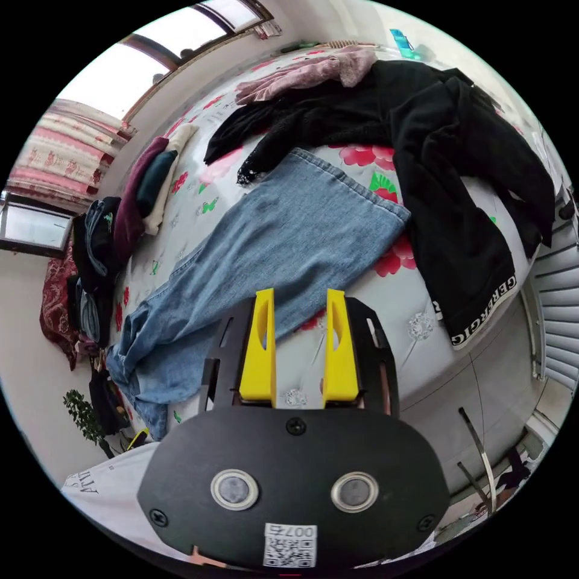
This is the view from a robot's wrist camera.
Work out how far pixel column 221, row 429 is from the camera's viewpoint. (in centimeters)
About 4.3cm from the camera.
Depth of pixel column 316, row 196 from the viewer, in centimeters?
Pixel column 316, row 196 sits about 26.8cm away.
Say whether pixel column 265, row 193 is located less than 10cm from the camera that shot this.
No.
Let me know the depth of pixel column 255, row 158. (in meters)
Close to 0.293m.
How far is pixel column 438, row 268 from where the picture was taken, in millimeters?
The camera is 169mm from pixel column 438, row 268.
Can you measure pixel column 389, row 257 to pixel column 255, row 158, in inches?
It comes to 13.2in.
